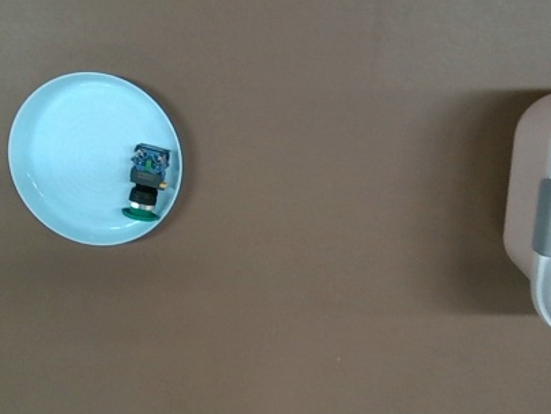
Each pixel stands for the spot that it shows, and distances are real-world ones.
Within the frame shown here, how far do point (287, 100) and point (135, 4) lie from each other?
18.0cm

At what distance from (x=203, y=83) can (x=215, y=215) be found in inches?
5.60

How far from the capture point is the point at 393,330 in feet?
2.039

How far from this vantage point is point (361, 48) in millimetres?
544

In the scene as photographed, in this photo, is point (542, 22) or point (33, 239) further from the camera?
point (33, 239)

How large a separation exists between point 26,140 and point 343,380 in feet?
1.493

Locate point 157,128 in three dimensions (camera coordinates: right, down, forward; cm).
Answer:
(-12.5, -8.2, 55.9)

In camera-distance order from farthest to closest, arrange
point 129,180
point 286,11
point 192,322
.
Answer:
1. point 192,322
2. point 129,180
3. point 286,11

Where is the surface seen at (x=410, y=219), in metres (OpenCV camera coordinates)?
(0.149, 0.015, 0.589)

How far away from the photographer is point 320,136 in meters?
0.566

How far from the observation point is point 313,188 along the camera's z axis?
58.0cm

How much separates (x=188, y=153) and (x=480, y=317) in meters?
0.388

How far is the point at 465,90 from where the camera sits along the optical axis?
555mm

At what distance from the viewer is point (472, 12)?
0.537 metres

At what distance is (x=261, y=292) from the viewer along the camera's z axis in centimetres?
60.9

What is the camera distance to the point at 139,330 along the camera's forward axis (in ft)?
2.034

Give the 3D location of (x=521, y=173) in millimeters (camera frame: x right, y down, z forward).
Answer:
(237, -32, 511)

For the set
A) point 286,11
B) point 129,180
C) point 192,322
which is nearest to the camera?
point 286,11

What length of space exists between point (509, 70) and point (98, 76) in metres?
0.420

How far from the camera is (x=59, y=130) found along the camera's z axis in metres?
0.559

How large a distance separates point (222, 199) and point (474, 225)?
28.2 centimetres

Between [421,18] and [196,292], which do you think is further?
[196,292]
